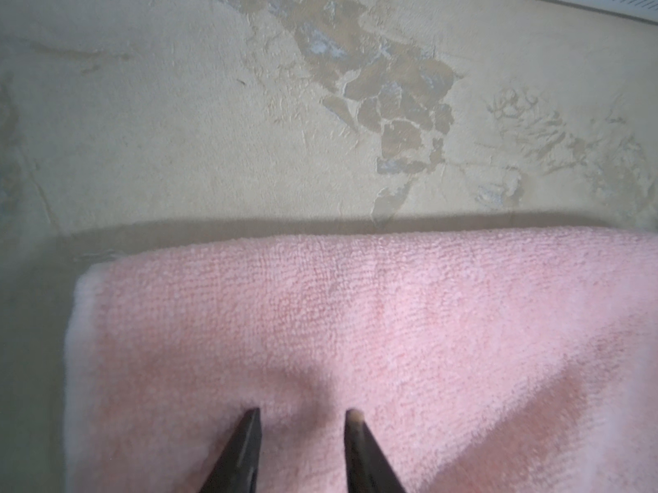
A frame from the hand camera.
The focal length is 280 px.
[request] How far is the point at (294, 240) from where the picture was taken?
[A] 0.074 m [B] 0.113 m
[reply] B
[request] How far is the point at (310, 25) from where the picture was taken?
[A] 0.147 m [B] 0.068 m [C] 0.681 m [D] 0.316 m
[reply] A
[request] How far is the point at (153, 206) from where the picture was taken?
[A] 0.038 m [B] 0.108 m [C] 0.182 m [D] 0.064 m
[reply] B
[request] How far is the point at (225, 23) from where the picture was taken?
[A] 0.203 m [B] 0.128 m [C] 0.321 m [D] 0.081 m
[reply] B
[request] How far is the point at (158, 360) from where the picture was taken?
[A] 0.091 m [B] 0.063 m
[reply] A
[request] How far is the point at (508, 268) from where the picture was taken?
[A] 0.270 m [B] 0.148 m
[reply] B
